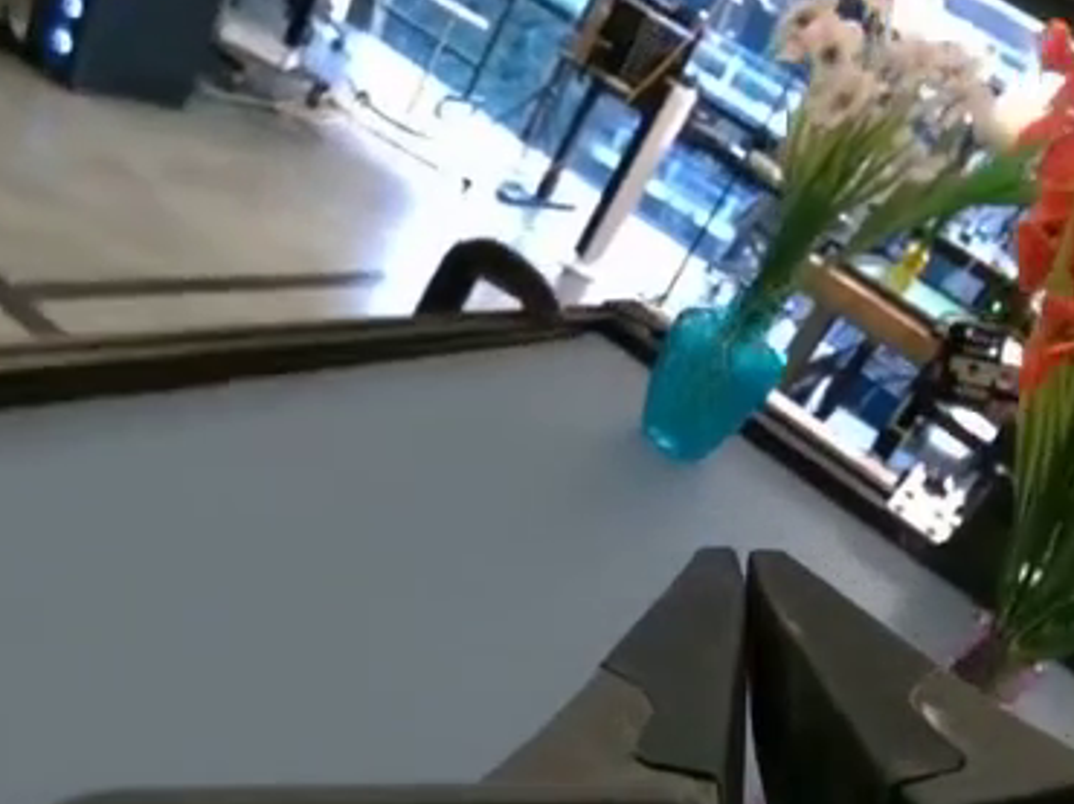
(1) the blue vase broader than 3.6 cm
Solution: Yes.
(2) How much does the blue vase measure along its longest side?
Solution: 11.4 cm.
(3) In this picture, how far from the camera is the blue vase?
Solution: 63.6 cm.
